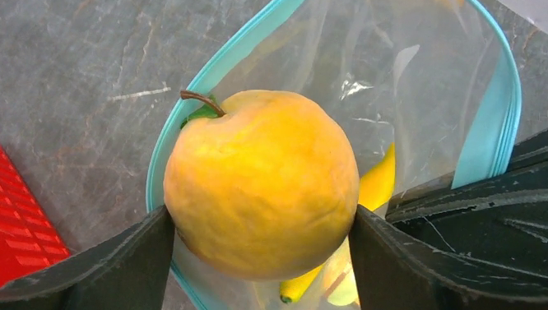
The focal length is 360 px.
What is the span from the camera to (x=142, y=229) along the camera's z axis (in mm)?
112

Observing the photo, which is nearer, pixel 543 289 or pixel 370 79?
pixel 543 289

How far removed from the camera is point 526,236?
10.0 centimetres

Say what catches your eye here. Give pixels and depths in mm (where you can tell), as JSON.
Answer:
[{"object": "clear zip-top bag", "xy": [413, 78]}, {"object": "yellow banana", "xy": [378, 181]}, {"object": "round yellow-orange fruit", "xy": [261, 183], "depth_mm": 110}, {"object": "light blue zipper", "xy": [487, 127], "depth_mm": 109}]

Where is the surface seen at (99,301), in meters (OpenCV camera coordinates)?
(-0.039, 0.033, 0.078)

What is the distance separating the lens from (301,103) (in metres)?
0.13

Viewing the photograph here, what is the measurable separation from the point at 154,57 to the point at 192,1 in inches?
3.32

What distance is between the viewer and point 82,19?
414 mm

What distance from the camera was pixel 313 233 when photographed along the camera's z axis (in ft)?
0.38

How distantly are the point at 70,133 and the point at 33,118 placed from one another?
0.150 feet

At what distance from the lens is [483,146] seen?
108mm

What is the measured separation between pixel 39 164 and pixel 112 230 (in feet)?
0.35

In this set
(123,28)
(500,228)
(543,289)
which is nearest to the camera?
(543,289)

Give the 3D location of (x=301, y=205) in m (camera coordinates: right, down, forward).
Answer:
(0.009, 0.016, 0.112)

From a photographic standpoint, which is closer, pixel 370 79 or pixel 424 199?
pixel 424 199

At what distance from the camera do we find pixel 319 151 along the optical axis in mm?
118

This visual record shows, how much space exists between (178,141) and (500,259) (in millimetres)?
113

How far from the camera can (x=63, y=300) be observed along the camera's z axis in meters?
0.06
